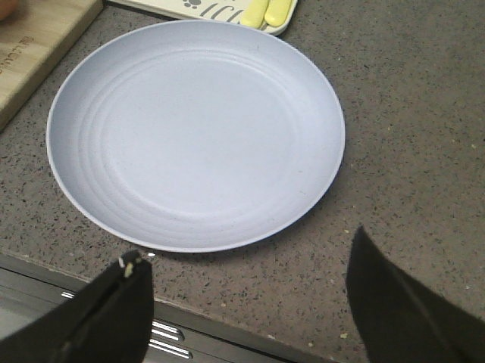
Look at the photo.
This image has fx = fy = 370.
1. Is the arm lined up on the plate @ (195,135), give or take 1 inch? (yes/no)
no
2. Estimate the camera's range to the plate @ (195,135). Use inches.
12.5 inches
